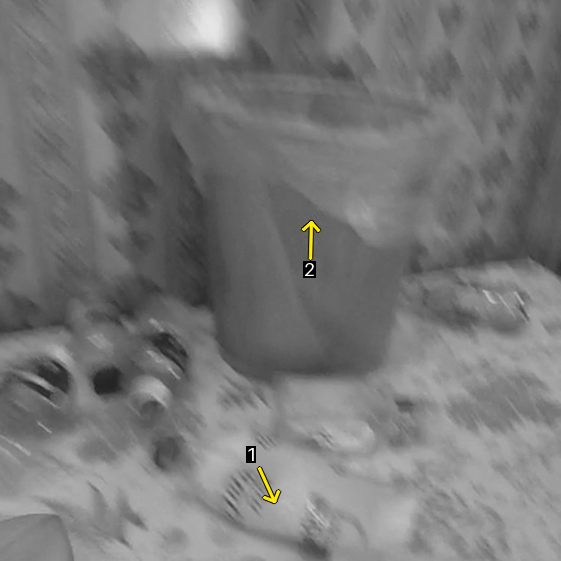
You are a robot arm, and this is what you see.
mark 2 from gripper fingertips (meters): 0.44
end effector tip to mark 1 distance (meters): 0.37
